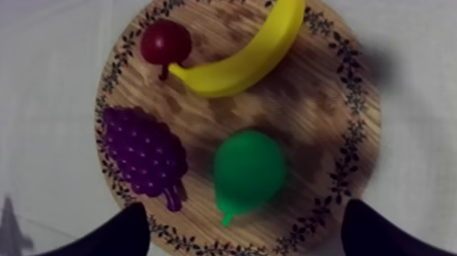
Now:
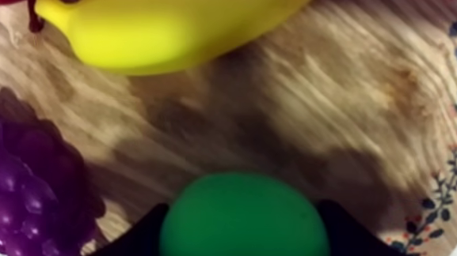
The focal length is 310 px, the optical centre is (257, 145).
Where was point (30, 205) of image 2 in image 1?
[156, 150]
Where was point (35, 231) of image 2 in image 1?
[156, 162]
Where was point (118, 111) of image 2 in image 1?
[202, 117]
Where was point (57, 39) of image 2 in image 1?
[174, 84]
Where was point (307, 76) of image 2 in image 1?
[281, 98]
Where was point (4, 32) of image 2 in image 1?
[141, 79]
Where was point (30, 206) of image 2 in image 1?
[156, 151]
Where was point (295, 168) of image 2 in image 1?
[279, 138]
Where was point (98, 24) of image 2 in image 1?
[201, 76]
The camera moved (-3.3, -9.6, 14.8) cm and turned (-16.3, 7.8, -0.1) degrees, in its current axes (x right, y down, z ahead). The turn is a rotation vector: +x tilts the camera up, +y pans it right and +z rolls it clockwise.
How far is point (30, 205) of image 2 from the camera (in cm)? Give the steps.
Same point in image 1: (156, 150)
Lens distortion: too large to triangulate
Depth by eye ~ 10.1 cm
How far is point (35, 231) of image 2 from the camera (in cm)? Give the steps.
Same point in image 1: (156, 162)
Lens distortion: too large to triangulate
Depth by eye ~ 10.1 cm
